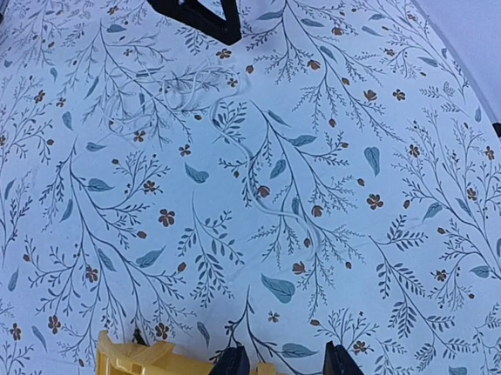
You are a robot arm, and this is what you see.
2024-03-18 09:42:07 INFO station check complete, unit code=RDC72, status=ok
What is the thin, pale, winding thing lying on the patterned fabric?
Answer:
A piece of string or cord
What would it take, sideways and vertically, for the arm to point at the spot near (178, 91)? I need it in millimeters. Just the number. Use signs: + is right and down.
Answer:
[-111, -76]
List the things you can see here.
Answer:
A floral cloth, a pale string, a yellow object, black gripper tips and a dark object at the top.
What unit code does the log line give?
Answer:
RDC72
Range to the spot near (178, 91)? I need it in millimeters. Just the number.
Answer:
293
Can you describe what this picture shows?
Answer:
A thin pale string lies loosely across a light cloth printed with leaves and small brown flowers, with black gripper tips and a yellow object at the bottom edge and a dark object at the top.
